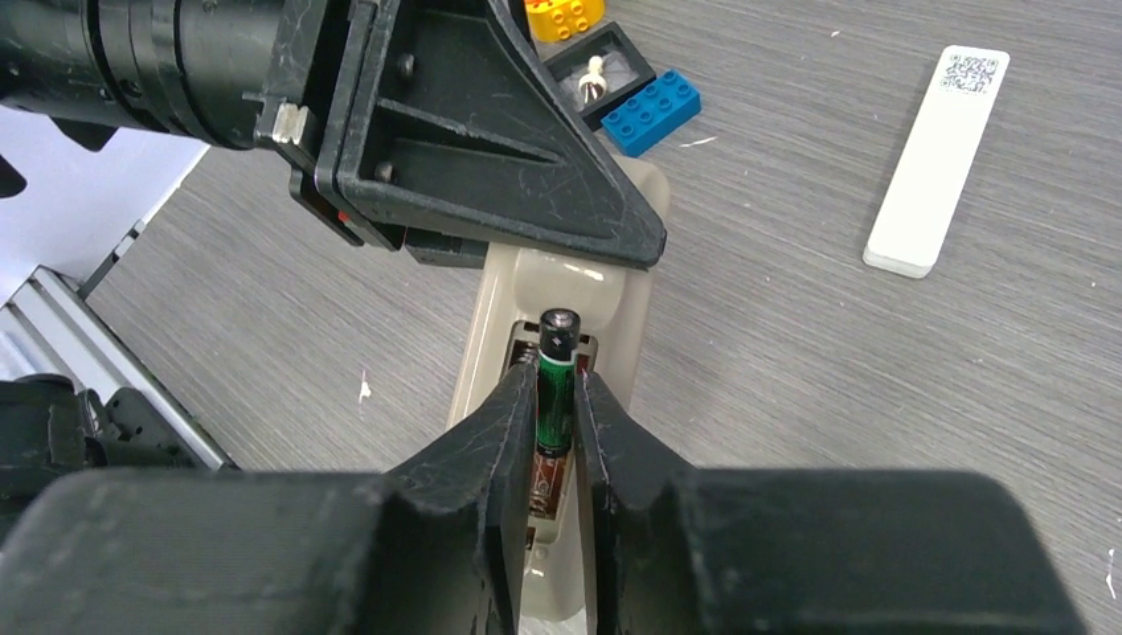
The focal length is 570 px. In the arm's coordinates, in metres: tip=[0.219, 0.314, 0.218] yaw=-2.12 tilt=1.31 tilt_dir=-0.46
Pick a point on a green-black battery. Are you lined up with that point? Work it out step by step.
Green-black battery: at (556, 377)
Where the gripper would land, going straight down: (552, 384)
Error right in the image ≈ 0.005 m
Error up in the image ≈ -0.002 m
Image right, in the arm's axes = (cos(yaw), sin(yaw)) = (cos(-2.12), sin(-2.12)) = (-0.522, -0.853)
Image up, in the arm's axes = (-sin(yaw), cos(yaw)) = (0.853, -0.522)
Move = error right × image right + error up × image up = 0.005 × (-0.522, -0.853) + (-0.002) × (0.853, -0.522) = (-0.004, -0.003) m
New position = tip + move = (0.219, 0.314) + (-0.004, -0.003) = (0.215, 0.311) m
Distance to move = √((-0.004)² + (-0.003)²) = 0.005 m
Lined up (within 0.02 m)? 0.005 < 0.02, so yes
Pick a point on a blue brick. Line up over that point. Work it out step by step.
Blue brick: at (648, 113)
Where the gripper would land, going straight down: (552, 384)
Error right in the image ≈ 0.008 m
Error up in the image ≈ 0.247 m
Image right, in the arm's axes = (cos(yaw), sin(yaw)) = (cos(-2.12), sin(-2.12)) = (-0.522, -0.853)
Image up, in the arm's axes = (-sin(yaw), cos(yaw)) = (0.853, -0.522)
Move = error right × image right + error up × image up = 0.008 × (-0.522, -0.853) + 0.247 × (0.853, -0.522) = (0.207, -0.136) m
New position = tip + move = (0.219, 0.314) + (0.207, -0.136) = (0.426, 0.178) m
Distance to move = √(0.207² + (-0.136)²) = 0.248 m
Already lined up (within 0.02 m)? 0.248 ≥ 0.02, so no
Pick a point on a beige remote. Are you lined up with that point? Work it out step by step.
Beige remote: at (622, 298)
Where the gripper would land, going straight down: (552, 384)
Error right in the image ≈ 0.018 m
Error up in the image ≈ 0.025 m
Image right, in the arm's axes = (cos(yaw), sin(yaw)) = (cos(-2.12), sin(-2.12)) = (-0.522, -0.853)
Image up, in the arm's axes = (-sin(yaw), cos(yaw)) = (0.853, -0.522)
Move = error right × image right + error up × image up = 0.018 × (-0.522, -0.853) + 0.025 × (0.853, -0.522) = (0.012, -0.028) m
New position = tip + move = (0.219, 0.314) + (0.012, -0.028) = (0.231, 0.286) m
Distance to move = √(0.012² + (-0.028)²) = 0.030 m
Lined up (within 0.02 m)? 0.030 ≥ 0.02, so no
